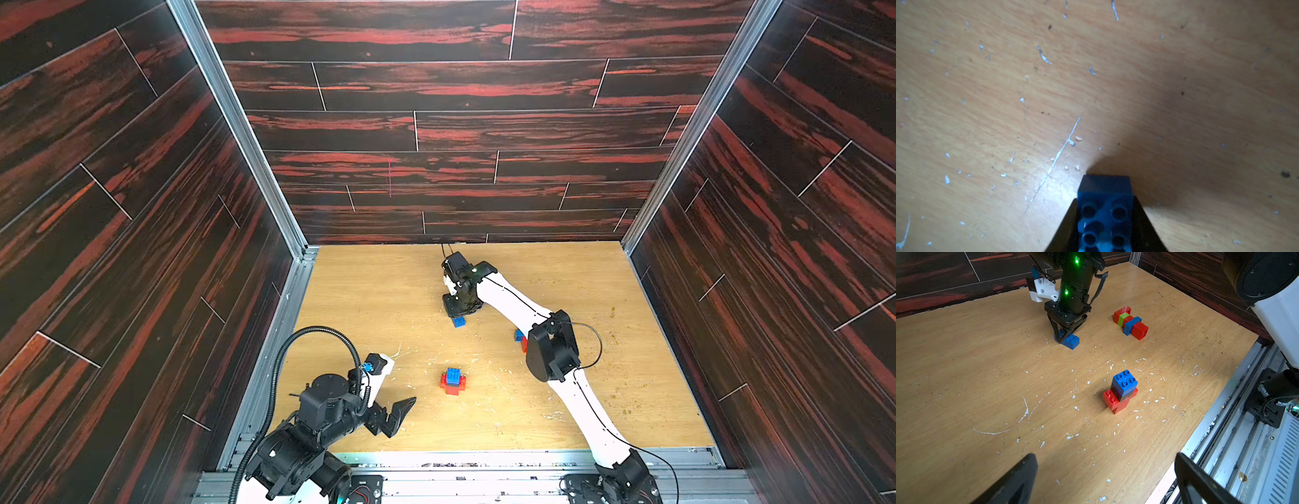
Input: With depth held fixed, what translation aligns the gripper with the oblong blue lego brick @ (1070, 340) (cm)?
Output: left: 8.2cm, up: 0.3cm
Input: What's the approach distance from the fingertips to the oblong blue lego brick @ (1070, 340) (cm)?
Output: 31.9cm
